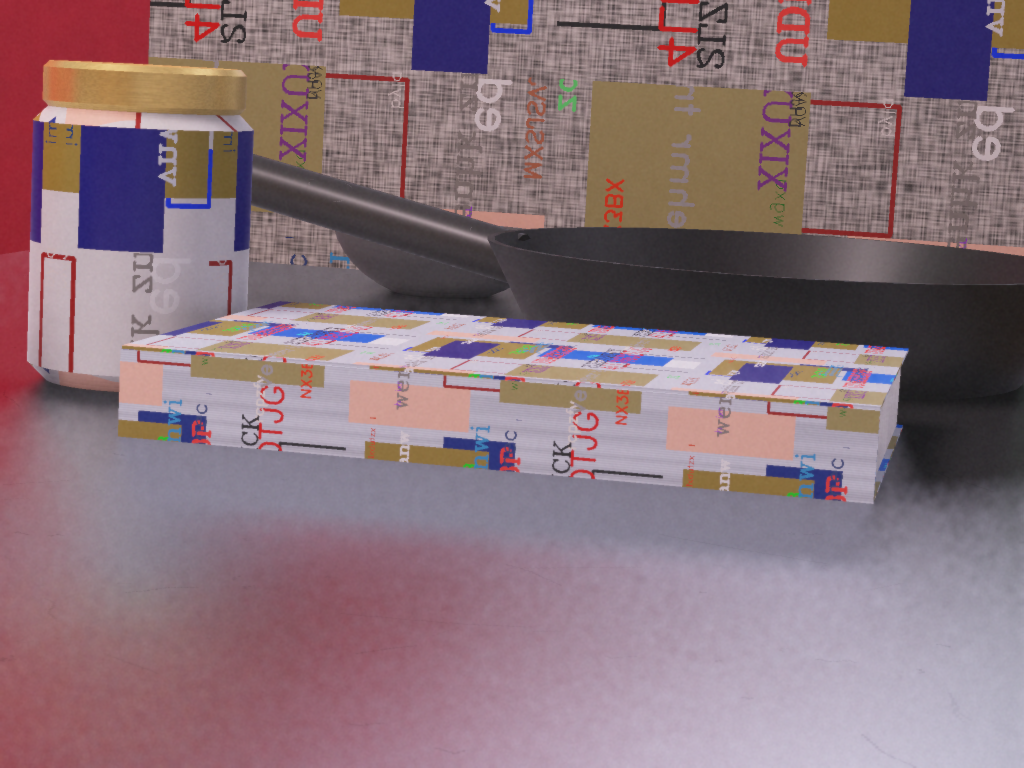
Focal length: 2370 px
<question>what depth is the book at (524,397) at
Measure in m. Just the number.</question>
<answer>0.666</answer>
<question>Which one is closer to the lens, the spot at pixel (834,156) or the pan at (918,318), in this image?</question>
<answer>pan at (918,318)</answer>
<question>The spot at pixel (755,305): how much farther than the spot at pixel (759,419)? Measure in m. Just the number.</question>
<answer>0.183</answer>
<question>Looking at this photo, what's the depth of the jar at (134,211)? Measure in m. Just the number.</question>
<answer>0.768</answer>
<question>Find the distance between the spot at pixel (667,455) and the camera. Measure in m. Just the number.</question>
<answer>0.660</answer>
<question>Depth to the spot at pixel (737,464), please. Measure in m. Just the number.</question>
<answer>0.656</answer>
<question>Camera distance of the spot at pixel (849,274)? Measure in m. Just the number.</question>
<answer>1.047</answer>
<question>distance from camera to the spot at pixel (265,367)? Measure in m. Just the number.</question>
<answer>0.682</answer>
